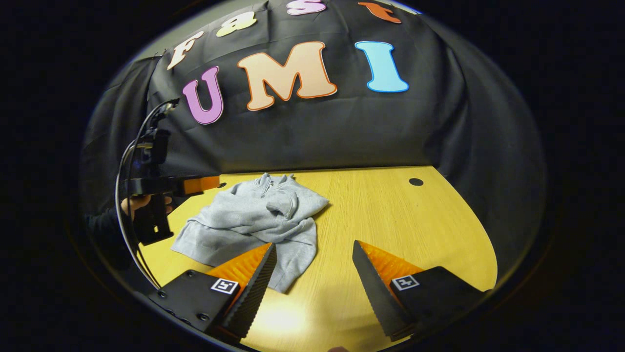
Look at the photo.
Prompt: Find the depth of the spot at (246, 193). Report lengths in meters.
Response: About 0.53 meters.

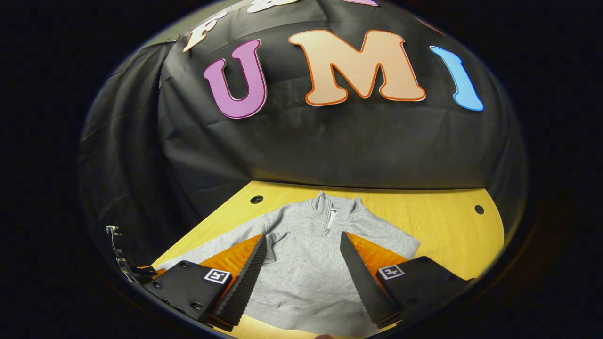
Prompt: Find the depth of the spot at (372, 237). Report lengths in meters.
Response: About 0.29 meters.

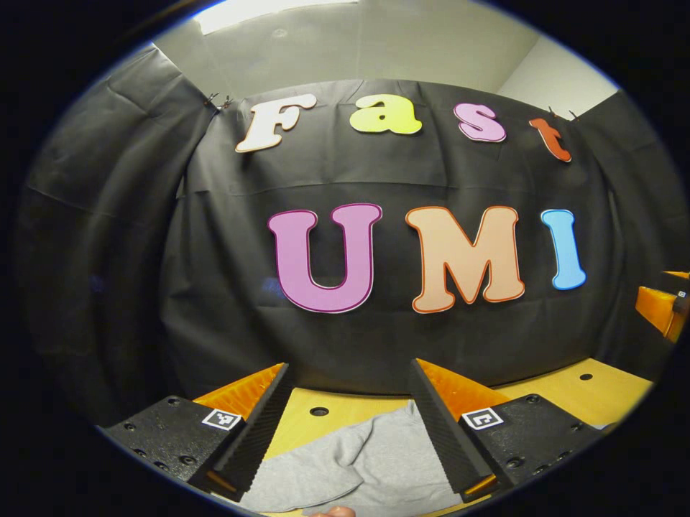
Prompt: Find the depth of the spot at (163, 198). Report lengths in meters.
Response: About 0.54 meters.

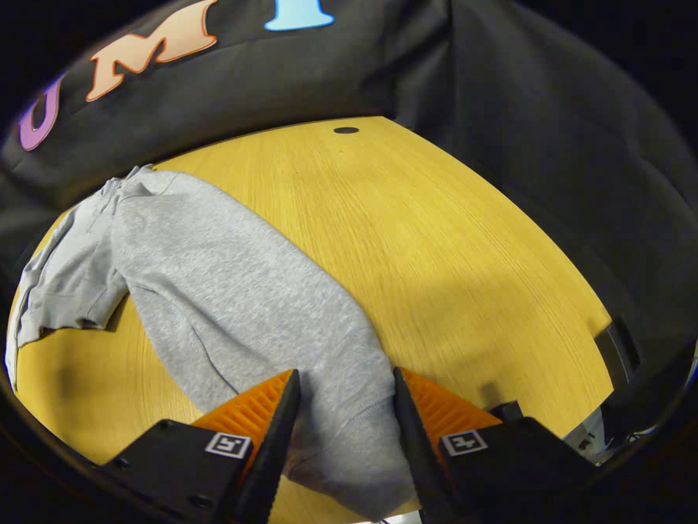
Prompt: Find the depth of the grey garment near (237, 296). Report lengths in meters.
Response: About 0.18 meters.

